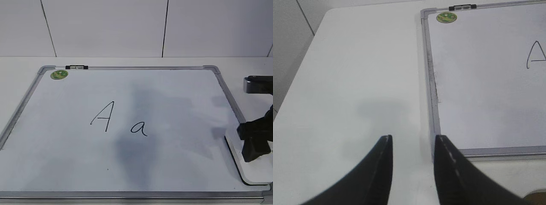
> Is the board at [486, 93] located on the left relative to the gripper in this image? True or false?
False
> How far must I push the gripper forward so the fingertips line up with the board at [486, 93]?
280 mm
